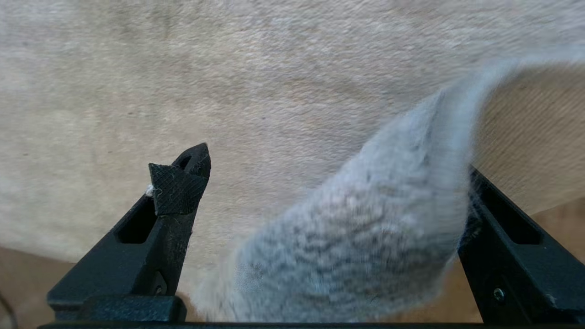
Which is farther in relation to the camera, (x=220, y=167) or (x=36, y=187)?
(x=36, y=187)

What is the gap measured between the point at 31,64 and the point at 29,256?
383mm

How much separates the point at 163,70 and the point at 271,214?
206 millimetres

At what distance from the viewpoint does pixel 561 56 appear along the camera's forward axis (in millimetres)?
239

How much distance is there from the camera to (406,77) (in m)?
0.273

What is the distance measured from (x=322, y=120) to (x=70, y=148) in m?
0.348

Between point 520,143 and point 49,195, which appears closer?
point 520,143

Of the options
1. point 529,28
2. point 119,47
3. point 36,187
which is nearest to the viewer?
point 529,28

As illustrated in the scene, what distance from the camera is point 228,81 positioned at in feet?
1.023

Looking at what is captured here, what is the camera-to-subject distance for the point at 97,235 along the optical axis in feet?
1.537

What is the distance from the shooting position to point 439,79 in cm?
26.7

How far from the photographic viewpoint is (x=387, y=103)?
286 mm

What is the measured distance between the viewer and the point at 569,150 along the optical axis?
25.5 cm

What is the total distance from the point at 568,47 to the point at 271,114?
26.0 centimetres

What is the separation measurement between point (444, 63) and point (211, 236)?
345mm

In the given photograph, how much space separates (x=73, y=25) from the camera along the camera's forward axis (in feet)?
1.062

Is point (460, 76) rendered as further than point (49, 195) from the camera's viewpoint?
No

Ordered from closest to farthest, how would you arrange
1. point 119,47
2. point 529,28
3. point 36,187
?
point 529,28
point 119,47
point 36,187

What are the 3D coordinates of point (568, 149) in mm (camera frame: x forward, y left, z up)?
(254, -239, 17)

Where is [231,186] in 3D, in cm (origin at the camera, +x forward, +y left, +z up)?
(36.8, 7.6, -2.2)

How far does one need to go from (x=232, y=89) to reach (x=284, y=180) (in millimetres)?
116

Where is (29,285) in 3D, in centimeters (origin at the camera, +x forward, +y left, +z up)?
(60.0, 53.6, -23.9)

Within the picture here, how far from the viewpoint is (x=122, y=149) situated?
1.257 feet
